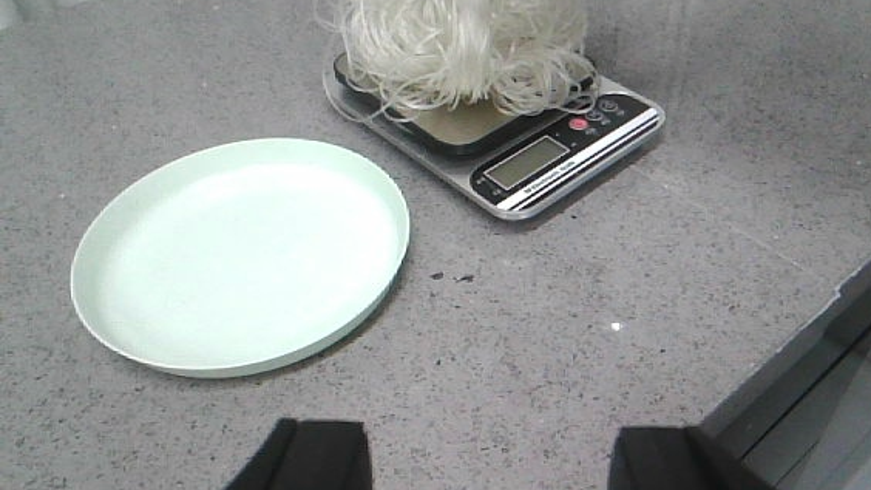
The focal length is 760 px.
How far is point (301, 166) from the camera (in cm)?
48.5
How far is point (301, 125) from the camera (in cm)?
53.4
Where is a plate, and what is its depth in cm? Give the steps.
Location: (252, 251)
Edge pixels: (73, 300), (408, 216)
Span in pixels = sqrt((408 - 73)^2 + (300 - 216)^2) = 345 px
Actual span ≈ 18.1 cm
Depth = focal length * actual span / span in pixels = 760 * 18.1 / 345 = 39.9 cm
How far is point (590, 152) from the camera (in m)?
0.469
